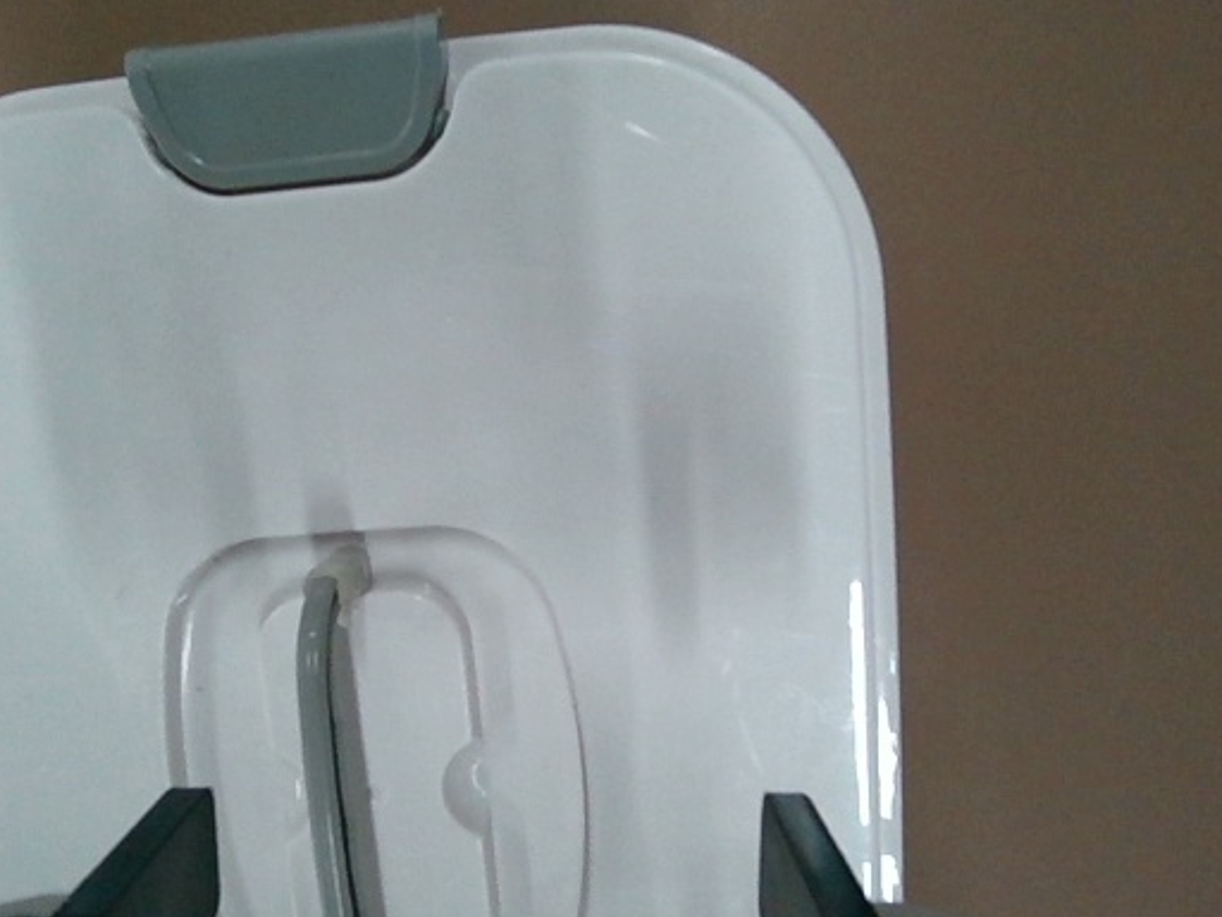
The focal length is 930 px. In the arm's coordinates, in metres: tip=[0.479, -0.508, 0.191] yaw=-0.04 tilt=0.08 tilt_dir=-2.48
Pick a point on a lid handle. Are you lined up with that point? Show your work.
Lid handle: at (330, 808)
Spot straight below the gripper: (514, 740)
Offset right in the image: about -0.038 m
Offset up in the image: about -0.009 m
Image right, in the arm's axes = (cos(yaw), sin(yaw)) = (cos(-0.04), sin(-0.04)) = (0.999, -0.040)
Image up, in the arm's axes = (-sin(yaw), cos(yaw)) = (0.040, 0.999)
Move = offset right * image right + offset up * image up = -0.038 * (0.999, -0.040) + (-0.009) * (0.040, 0.999) = (-0.038, -0.007) m
Target = tip + move = (0.479, -0.508) + (-0.038, -0.007) = (0.441, -0.515) m
Distance to move = sqrt((-0.038)^2 + (-0.007)^2) = 0.039 m
Lined up (within 0.02 m)? 0.039 >= 0.02, so no
